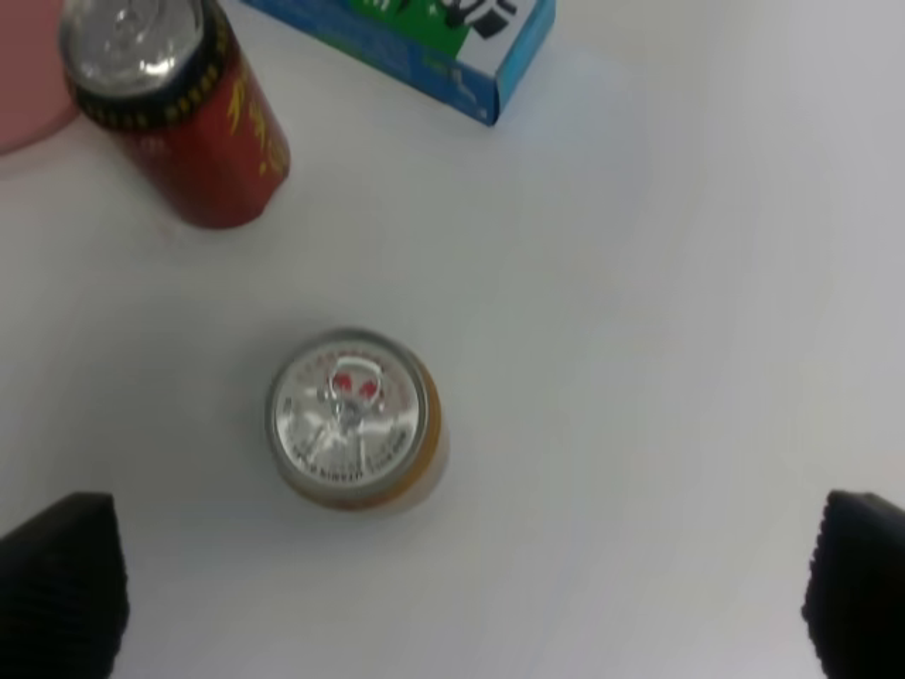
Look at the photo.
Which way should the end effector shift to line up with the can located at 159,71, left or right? left
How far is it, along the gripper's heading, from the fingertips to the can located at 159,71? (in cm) about 22.5cm
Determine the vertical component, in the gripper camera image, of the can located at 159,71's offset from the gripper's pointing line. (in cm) 4.7cm up
